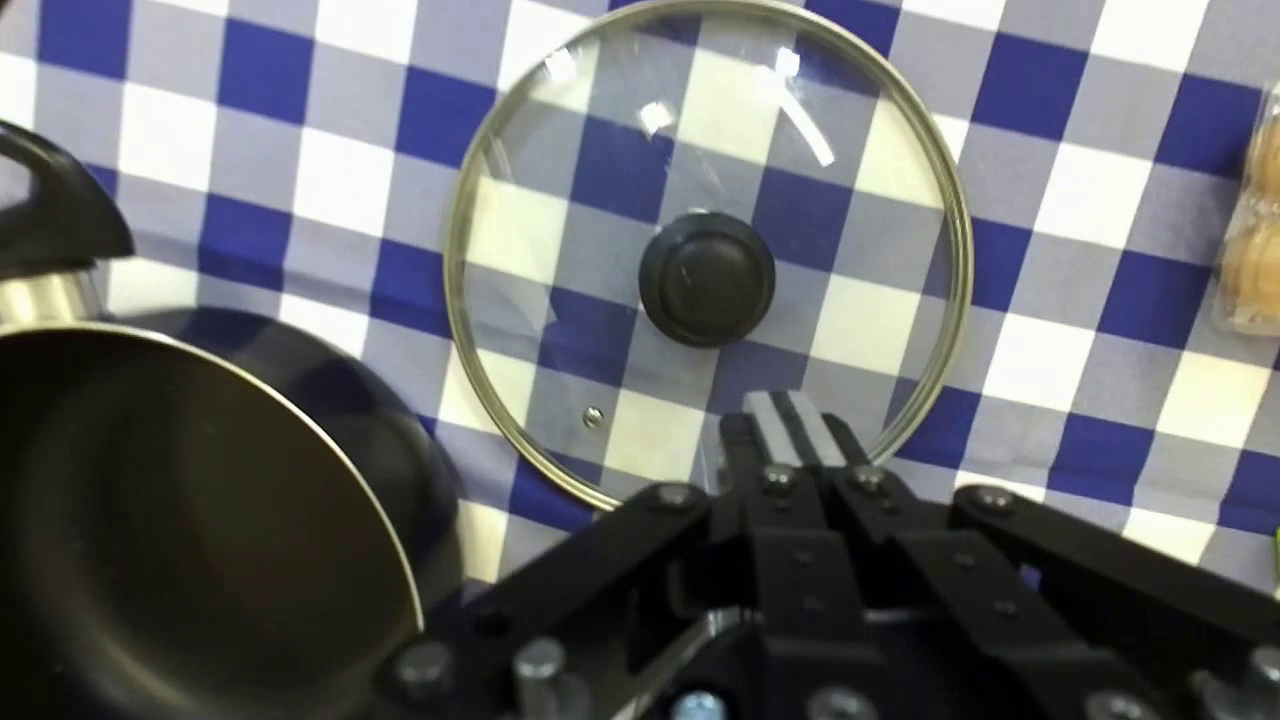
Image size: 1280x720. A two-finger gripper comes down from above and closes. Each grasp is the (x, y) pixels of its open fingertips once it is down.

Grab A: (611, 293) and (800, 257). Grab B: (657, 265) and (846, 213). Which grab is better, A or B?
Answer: A

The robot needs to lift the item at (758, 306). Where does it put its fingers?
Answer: [[629, 324], [780, 228]]

